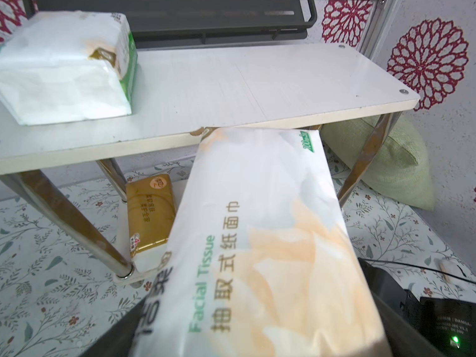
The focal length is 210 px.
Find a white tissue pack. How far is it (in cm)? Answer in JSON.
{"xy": [58, 74], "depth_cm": 16.6}
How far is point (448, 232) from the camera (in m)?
0.613
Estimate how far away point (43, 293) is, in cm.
40.2
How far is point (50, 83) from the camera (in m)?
0.169
